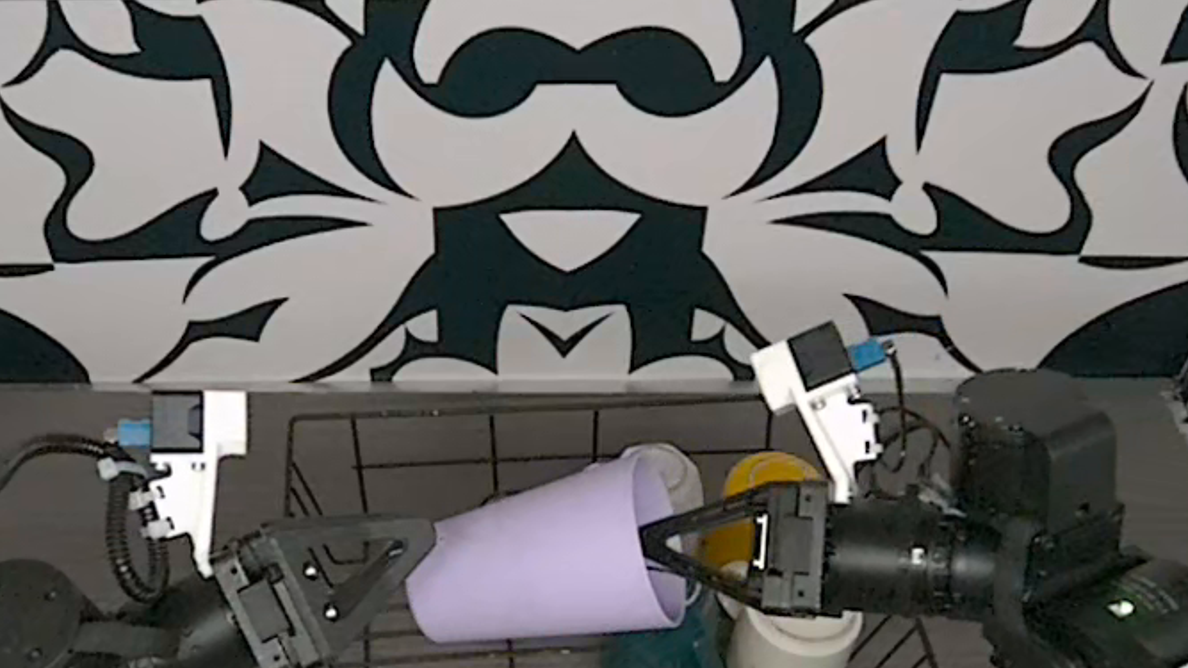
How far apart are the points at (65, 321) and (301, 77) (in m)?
0.340
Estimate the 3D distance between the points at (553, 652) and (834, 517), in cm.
40.8
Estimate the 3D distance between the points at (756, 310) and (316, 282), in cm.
39.7
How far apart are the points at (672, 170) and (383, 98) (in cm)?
24.3
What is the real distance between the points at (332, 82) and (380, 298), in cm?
21.3
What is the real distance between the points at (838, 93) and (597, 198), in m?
0.206
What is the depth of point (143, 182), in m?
1.122
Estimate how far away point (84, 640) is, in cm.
56.7
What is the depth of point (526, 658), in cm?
102.8
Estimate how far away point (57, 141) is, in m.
1.078
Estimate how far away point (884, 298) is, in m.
1.215
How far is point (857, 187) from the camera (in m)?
1.134
